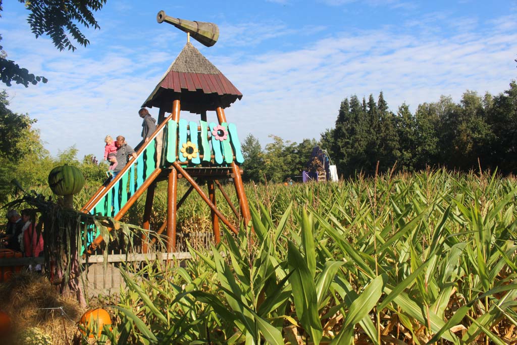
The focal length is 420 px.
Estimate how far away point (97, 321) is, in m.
3.512
